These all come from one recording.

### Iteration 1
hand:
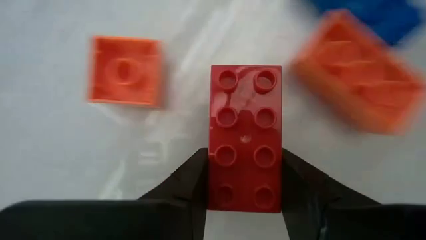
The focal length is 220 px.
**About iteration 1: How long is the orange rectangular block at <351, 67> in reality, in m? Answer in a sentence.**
Along its longest axis, the orange rectangular block at <351, 67> measures 0.064 m.


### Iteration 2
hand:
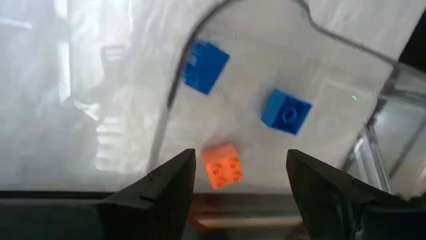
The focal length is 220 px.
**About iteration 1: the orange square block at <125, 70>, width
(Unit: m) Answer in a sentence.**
The width of the orange square block at <125, 70> is 0.033 m.

